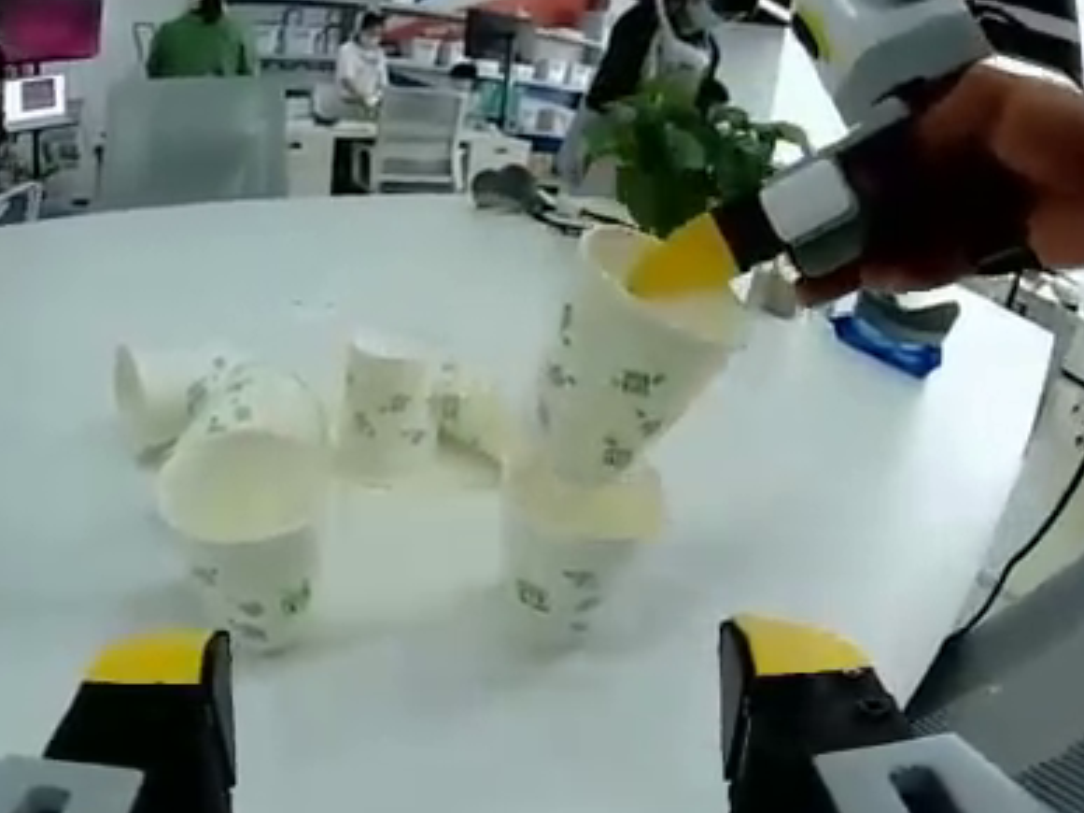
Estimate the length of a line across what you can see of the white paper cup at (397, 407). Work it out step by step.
True size ~ 5.4 cm
Opposite edges: (345, 407), (432, 407)
Size in the image = 432 - 345 = 87 px
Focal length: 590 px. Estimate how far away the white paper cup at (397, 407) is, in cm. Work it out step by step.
Distance = focal length * true size / size in the image = 590 * 5.4 / 87 = 36.6 cm
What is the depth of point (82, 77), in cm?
327.9
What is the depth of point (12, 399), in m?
0.376
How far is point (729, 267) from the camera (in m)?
0.207
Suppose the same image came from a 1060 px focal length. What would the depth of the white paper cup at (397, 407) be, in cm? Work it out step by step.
Distance = focal length * true size / size in the image = 1060 * 5.4 / 87 = 65.8 cm
